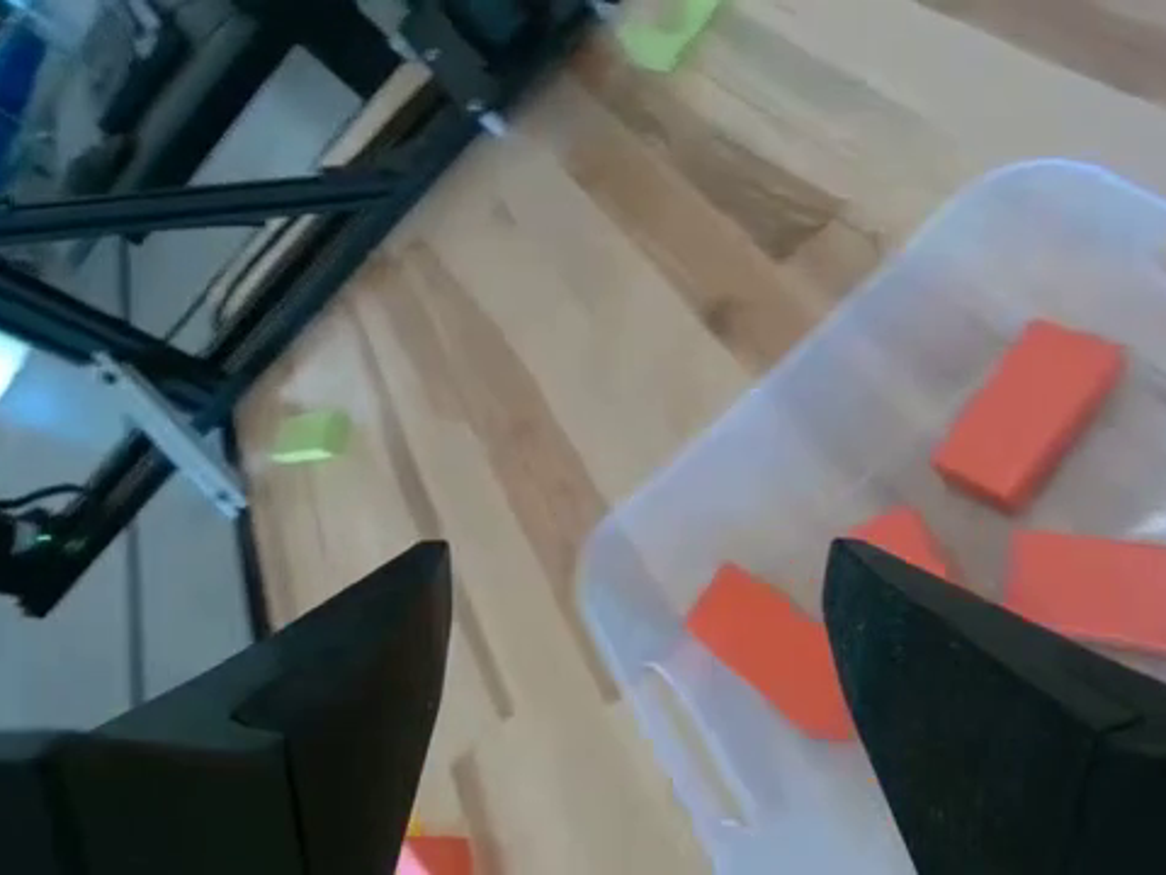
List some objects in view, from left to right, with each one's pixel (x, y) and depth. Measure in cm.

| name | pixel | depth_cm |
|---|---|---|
| green block | [319, 433] | 53.5 |
| green block | [649, 47] | 49.0 |
| red block | [742, 618] | 27.6 |
| red block | [900, 531] | 25.3 |
| red block | [1004, 443] | 25.8 |

